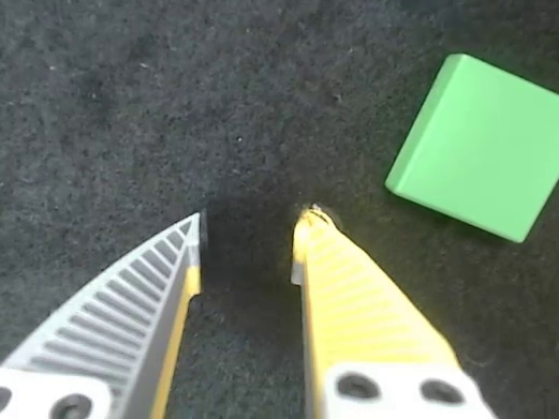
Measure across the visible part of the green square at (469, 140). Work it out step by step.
Physical size ≈ 3.9 cm
Opposite edges: (416, 117), (558, 180)
Apparent size = √((558 − 416)² + (180 − 117)²) = 155 px
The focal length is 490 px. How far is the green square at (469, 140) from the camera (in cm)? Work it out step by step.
Depth = focal length × physical size ÷ apparent size = 490 × 3.9 ÷ 155 = 12.3 cm
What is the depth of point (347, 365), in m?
0.072
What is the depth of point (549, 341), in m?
0.146
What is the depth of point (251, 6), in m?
0.129
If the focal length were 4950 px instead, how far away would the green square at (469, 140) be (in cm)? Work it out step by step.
Depth = focal length × physical size ÷ apparent size = 4950 × 3.9 ÷ 155 = 124.5 cm
